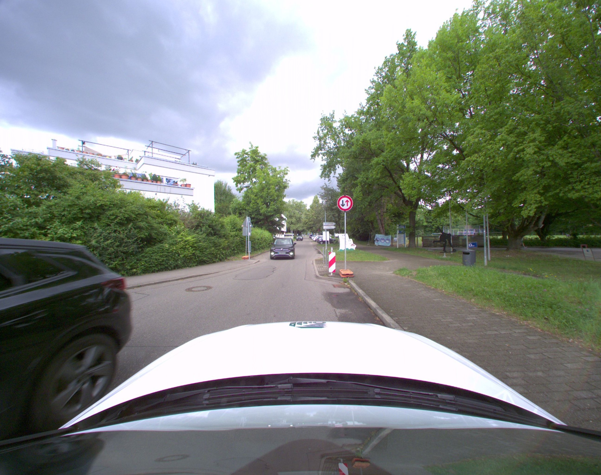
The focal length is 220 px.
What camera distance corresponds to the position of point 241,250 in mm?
17511

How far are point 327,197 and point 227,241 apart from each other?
13.1 m

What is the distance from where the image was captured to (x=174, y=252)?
10.6 m

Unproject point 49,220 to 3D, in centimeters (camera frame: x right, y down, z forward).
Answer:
(-817, -50, 719)

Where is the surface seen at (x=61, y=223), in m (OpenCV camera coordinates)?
(-7.96, -0.40, 7.36)

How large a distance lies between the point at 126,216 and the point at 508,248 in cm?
2628

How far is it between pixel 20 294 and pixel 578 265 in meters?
19.1

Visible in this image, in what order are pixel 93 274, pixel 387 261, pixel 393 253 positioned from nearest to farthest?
pixel 93 274 → pixel 387 261 → pixel 393 253

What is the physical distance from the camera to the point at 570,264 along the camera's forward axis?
12.2m

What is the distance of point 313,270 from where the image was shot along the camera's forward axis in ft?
34.3

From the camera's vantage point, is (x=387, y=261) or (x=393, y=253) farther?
(x=393, y=253)

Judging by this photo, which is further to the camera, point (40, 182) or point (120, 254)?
point (40, 182)

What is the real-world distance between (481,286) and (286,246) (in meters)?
12.4

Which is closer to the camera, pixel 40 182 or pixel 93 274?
pixel 93 274

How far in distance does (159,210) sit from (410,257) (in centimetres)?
1687

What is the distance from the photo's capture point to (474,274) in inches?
235

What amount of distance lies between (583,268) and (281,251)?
53.2ft

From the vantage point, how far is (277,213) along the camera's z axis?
113 ft

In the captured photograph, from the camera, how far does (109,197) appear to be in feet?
27.4

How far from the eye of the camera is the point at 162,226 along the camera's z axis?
403 inches

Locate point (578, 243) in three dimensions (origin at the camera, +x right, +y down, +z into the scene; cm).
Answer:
(3253, 87, 2676)

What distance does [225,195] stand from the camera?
37.8m

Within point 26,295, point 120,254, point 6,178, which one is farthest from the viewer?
point 6,178
